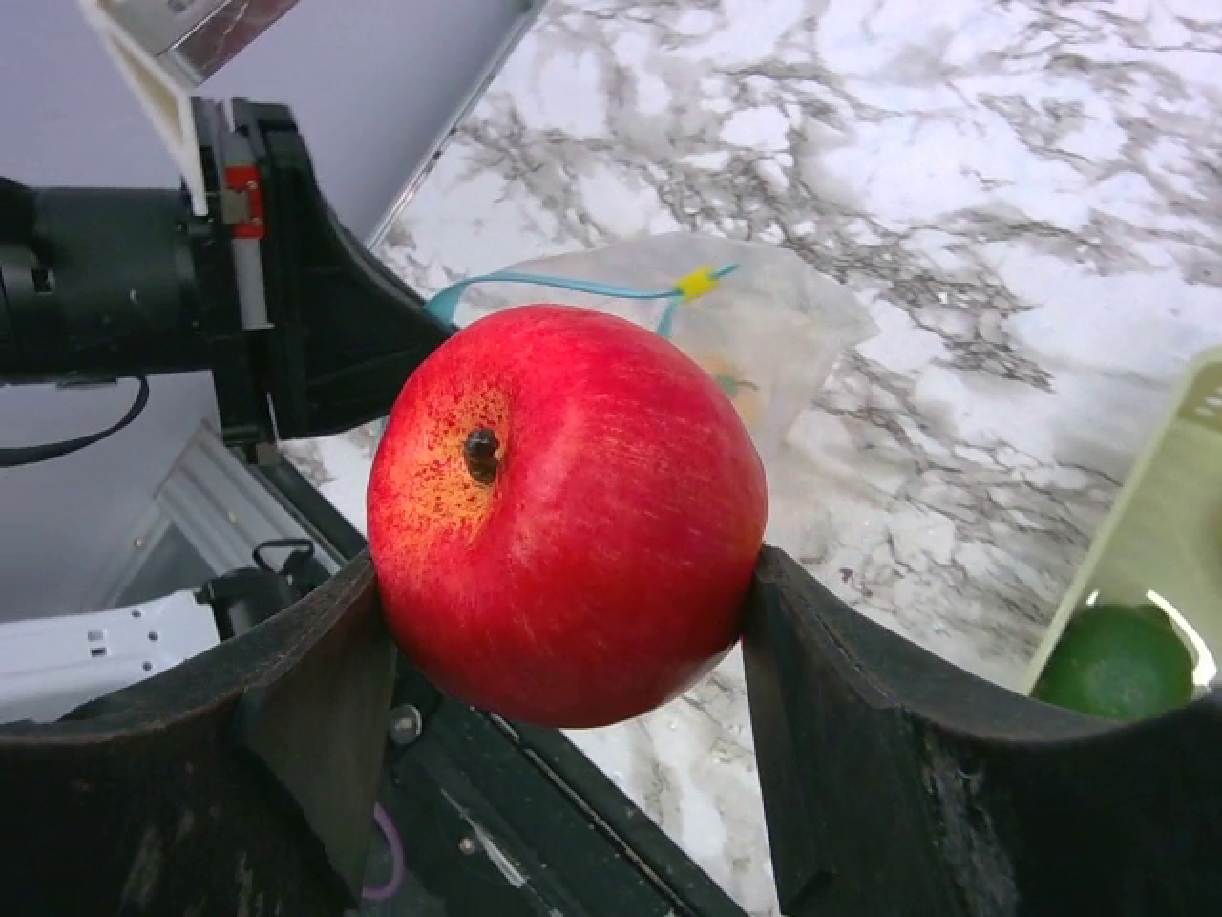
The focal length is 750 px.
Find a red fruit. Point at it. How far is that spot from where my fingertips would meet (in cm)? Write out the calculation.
Where the fingertips would meet: at (587, 562), depth ≈ 14.9 cm
Red fruit: at (569, 495), depth ≈ 11.1 cm
Forward = object depth − fingertip depth = 11.1 − 14.9 = -3.8 cm
Right of the fingertips ≈ -0.1 cm
Down from the fingertips ≈ -1.5 cm
Total distance = √(forward² + right² + down²) = √((-3.8)² + (-0.1)² + (-1.5)²) = 4.1 cm
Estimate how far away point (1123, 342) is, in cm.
45.5
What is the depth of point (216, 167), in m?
0.196
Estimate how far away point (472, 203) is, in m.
0.675
